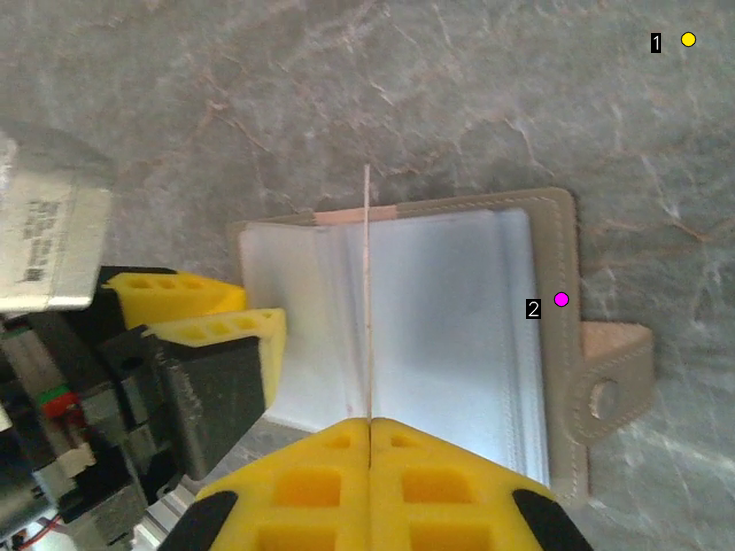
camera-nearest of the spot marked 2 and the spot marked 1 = spot marked 1
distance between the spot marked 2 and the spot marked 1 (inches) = 2.9
